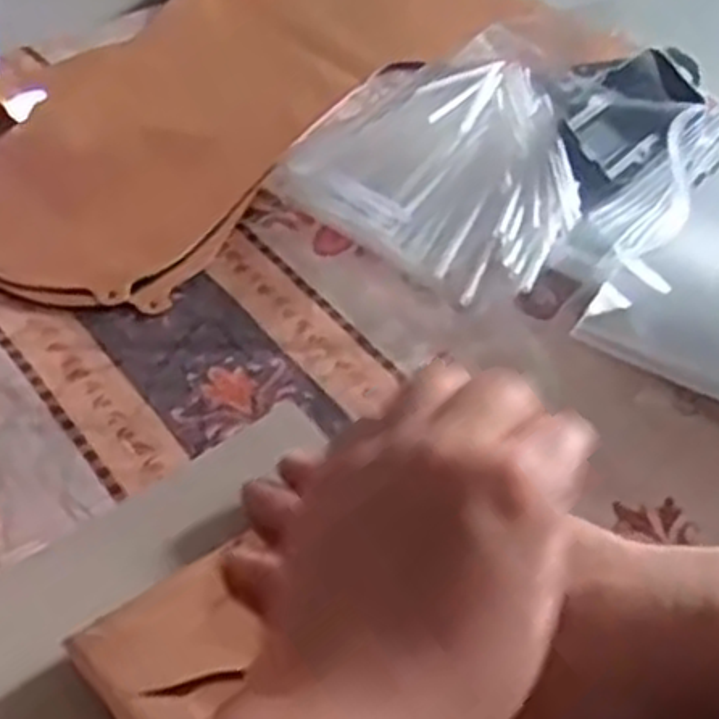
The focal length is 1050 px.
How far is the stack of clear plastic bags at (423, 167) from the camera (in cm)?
53.8
